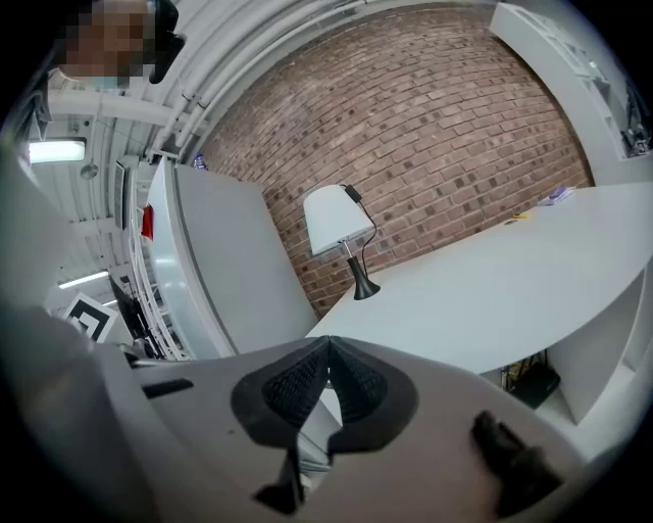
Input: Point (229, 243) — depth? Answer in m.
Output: The camera is 0.560 metres from point (229, 243).
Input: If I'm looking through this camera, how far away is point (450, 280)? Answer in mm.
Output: Roughly 328 millimetres from the viewpoint.
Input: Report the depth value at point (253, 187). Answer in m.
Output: 0.827 metres.
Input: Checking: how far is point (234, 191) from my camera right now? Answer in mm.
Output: Roughly 674 millimetres.
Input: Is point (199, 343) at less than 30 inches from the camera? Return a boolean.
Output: true
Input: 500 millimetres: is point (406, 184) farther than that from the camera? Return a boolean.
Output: true
